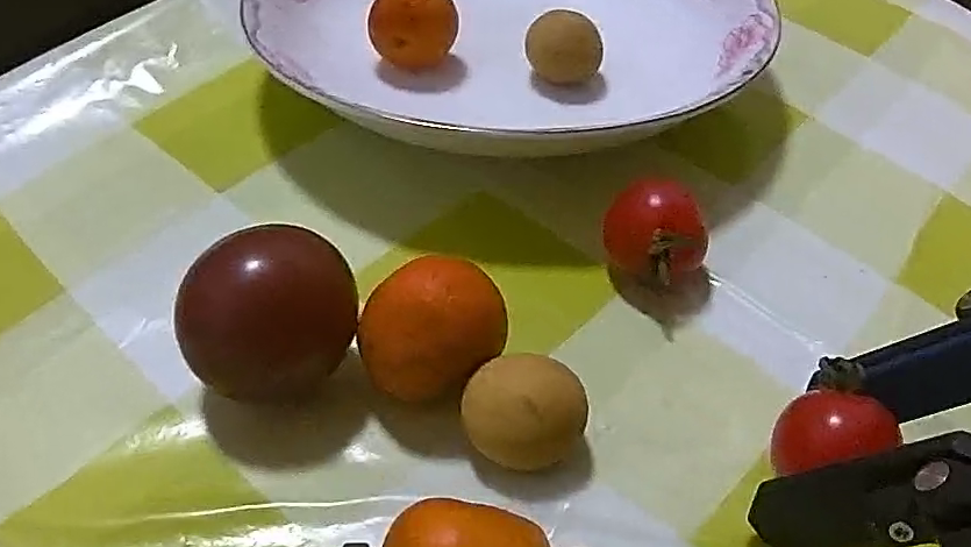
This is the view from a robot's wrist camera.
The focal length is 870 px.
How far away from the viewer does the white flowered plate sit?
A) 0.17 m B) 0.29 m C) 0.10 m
B)

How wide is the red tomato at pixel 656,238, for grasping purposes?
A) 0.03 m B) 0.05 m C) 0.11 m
A)

